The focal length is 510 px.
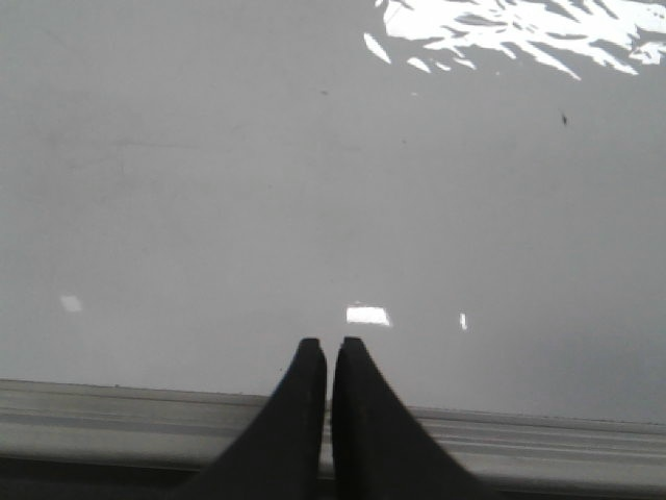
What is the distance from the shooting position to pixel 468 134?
6.90 inches

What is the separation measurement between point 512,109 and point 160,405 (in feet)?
0.49

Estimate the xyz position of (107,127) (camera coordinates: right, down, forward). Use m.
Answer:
(-0.074, -0.033, 0.170)

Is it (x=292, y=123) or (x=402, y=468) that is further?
(x=292, y=123)

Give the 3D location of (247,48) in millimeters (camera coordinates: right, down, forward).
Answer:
(-29, -61, 175)

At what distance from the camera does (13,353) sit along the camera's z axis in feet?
0.51

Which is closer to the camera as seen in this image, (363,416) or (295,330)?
(363,416)

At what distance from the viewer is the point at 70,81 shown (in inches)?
6.73

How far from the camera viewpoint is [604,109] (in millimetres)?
178

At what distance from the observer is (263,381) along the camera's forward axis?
158 mm

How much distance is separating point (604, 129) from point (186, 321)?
0.15m

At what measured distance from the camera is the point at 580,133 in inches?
6.97

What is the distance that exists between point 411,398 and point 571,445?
0.169 ft

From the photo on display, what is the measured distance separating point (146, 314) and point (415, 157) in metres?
0.10

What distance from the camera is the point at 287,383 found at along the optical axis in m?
0.09

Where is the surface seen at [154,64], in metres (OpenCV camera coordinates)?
(-0.060, -0.055, 0.173)

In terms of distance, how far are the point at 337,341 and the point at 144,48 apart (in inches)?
4.58

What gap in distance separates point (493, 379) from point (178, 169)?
121 mm

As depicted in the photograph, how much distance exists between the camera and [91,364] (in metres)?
0.16

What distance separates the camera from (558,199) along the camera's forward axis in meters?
0.17

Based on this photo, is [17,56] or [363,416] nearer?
[363,416]
